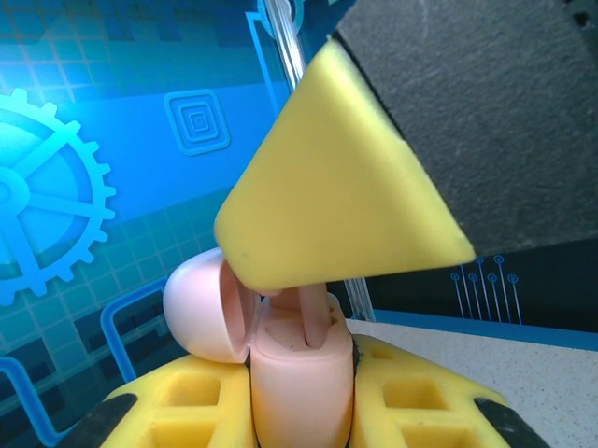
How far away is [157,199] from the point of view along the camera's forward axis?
2.005 ft

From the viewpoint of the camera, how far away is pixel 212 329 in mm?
71

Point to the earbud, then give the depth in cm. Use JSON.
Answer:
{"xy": [315, 316], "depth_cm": 7.2}

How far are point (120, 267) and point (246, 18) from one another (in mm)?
572

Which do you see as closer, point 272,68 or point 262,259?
point 262,259

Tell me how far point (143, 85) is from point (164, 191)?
182 mm

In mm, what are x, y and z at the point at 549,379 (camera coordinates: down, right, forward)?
(234, 376, 539)

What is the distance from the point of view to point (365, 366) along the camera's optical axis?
7.5cm

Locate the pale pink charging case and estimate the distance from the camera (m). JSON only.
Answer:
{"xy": [299, 386], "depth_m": 0.066}

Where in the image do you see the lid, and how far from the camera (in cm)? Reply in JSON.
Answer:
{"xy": [200, 308], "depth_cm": 7.1}

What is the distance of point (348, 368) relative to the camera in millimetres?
69

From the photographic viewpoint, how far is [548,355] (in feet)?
1.93

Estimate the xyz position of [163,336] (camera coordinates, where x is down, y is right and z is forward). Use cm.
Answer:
(18.7, -22.5, 59.9)

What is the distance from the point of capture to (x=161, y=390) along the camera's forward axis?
0.221ft

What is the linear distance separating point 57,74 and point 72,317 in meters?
0.35

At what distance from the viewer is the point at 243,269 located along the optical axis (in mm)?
63

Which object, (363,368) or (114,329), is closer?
(363,368)

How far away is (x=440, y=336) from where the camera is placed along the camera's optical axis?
2.379ft

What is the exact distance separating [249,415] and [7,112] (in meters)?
0.59

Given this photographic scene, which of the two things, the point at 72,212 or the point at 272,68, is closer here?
the point at 72,212
